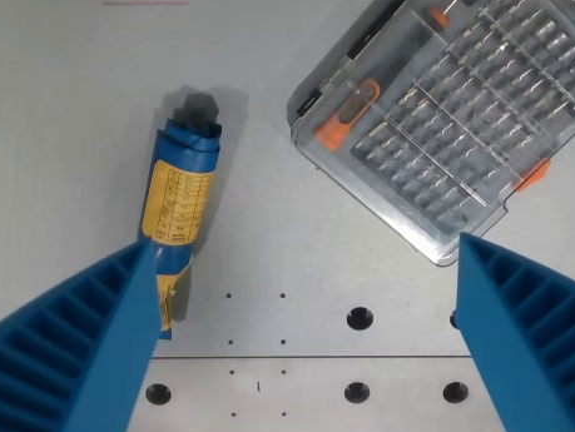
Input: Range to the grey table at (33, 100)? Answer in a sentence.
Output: From the viewpoint of this photo, the grey table at (33, 100) is 45.3 centimeters away.
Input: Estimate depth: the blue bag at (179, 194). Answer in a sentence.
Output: The blue bag at (179, 194) has a depth from the camera of 44.1 centimeters.
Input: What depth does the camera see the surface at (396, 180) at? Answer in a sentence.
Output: From the viewpoint of this photo, the surface at (396, 180) is 45.5 centimeters away.
